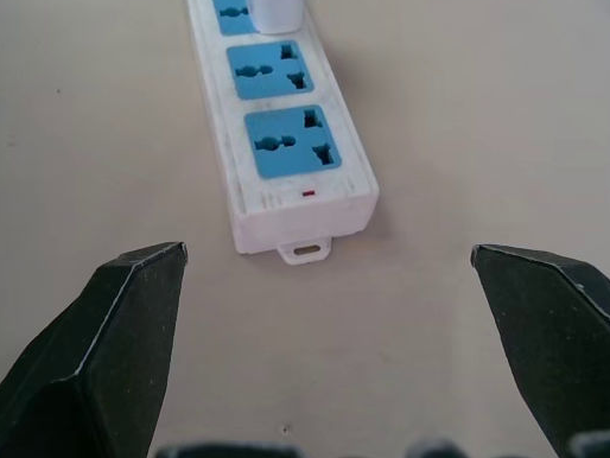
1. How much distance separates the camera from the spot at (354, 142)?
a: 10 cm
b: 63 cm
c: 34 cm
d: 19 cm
d: 19 cm
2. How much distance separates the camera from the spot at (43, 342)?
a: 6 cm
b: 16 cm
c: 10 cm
a: 6 cm
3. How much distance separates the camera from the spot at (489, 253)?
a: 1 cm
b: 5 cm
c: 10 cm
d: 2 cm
c: 10 cm
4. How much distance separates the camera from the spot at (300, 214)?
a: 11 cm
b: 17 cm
b: 17 cm
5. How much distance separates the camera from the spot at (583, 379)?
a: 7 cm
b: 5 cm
a: 7 cm
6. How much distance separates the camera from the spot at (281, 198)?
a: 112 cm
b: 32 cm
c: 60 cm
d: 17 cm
d: 17 cm
